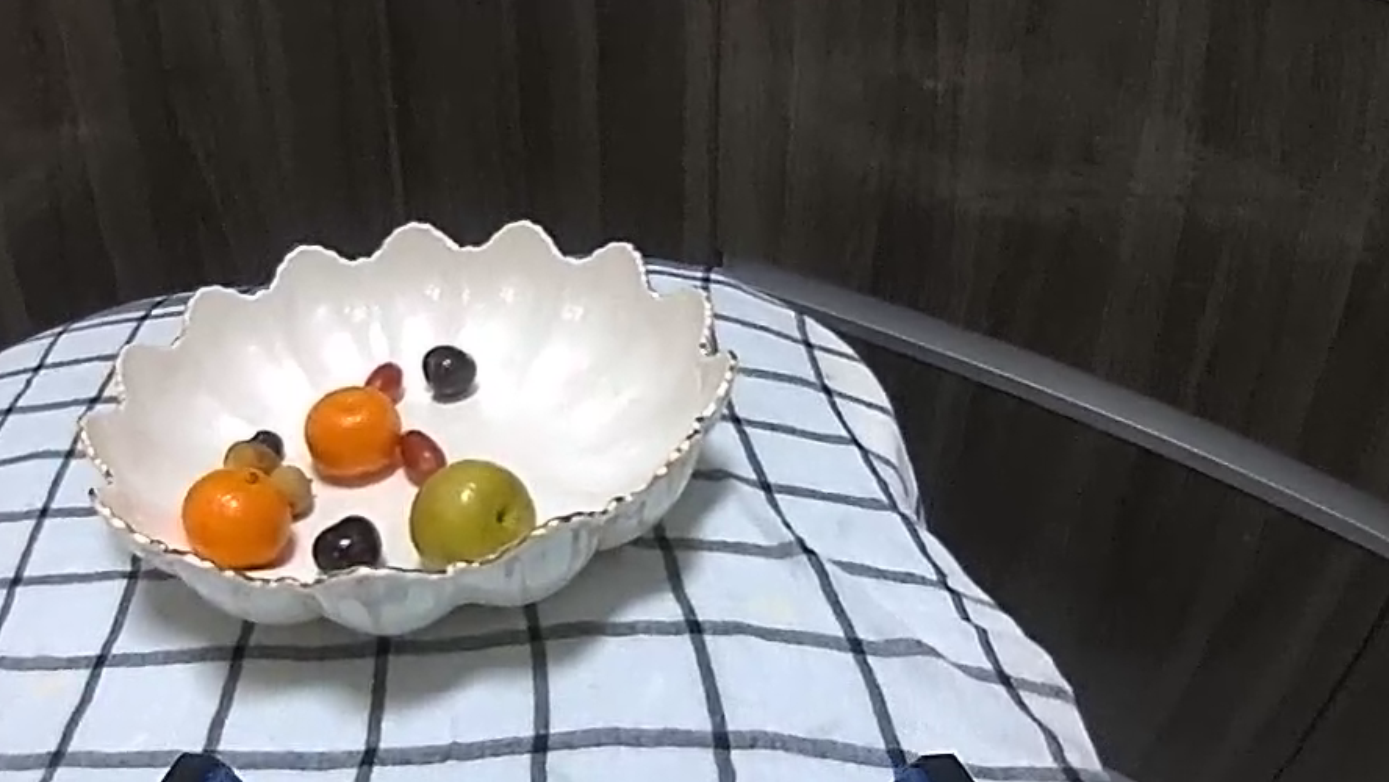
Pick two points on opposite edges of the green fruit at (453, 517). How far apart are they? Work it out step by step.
Actual span ≈ 4.7 cm
Edge pixels: (412, 538), (522, 483)
Apparent span = sqrt((522 - 412)^2 + (538 - 483)^2) = 123 px
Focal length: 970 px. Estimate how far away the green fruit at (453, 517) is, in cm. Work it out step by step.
Depth = focal length * actual span / apparent span = 970 * 4.7 / 123 = 37.1 cm
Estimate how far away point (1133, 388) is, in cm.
57.7
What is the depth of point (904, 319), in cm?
68.0
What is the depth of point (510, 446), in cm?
46.3
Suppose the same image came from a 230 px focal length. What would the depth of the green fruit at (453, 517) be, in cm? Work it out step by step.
Depth = focal length * actual span / apparent span = 230 * 4.7 / 123 = 8.8 cm
